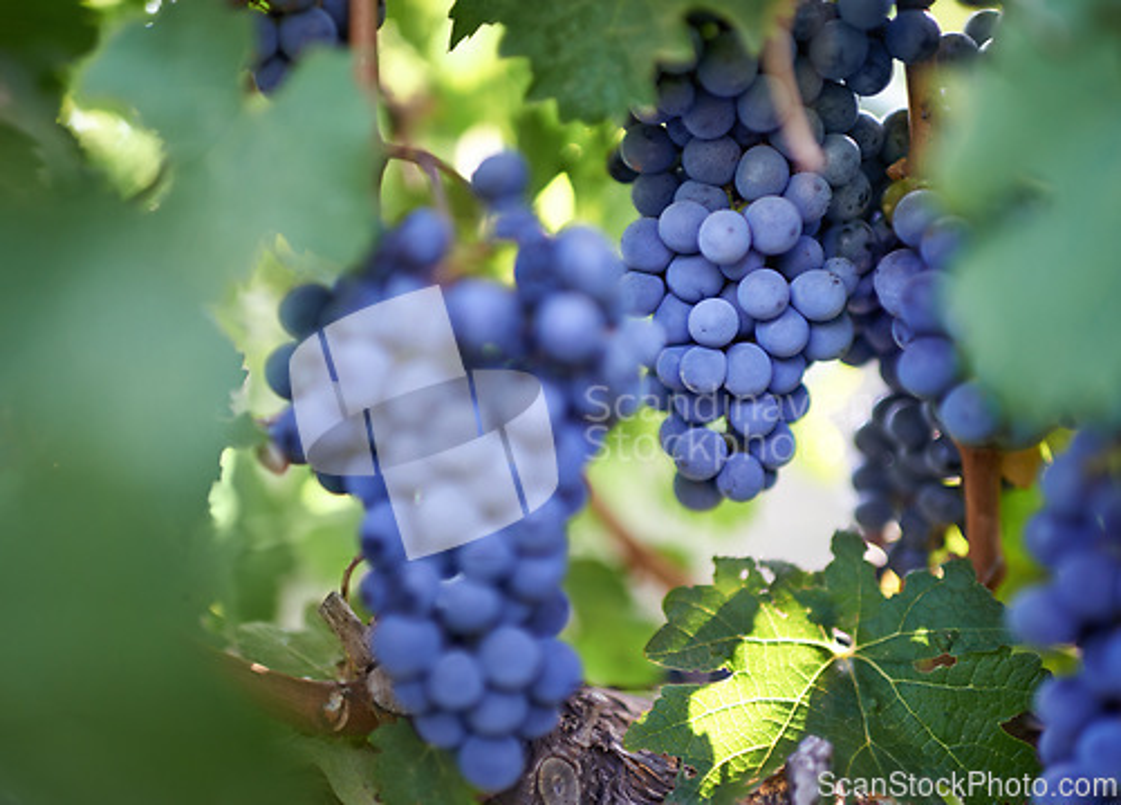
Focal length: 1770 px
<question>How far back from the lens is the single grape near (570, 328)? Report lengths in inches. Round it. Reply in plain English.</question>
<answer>The single grape near (570, 328) lies at roughly 15 in from the camera.</answer>
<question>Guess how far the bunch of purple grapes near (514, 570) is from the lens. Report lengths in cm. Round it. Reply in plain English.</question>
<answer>The depth of the bunch of purple grapes near (514, 570) is 40 cm.</answer>
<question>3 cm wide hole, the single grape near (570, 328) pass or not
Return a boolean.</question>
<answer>true</answer>
